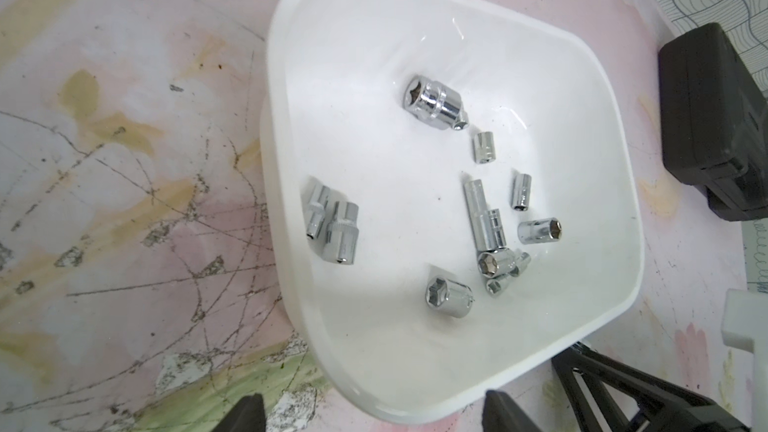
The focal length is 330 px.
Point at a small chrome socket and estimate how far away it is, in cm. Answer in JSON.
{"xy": [450, 299], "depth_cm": 19.9}
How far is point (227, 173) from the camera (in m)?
0.158
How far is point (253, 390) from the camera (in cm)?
15.2
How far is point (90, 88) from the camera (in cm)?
13.6
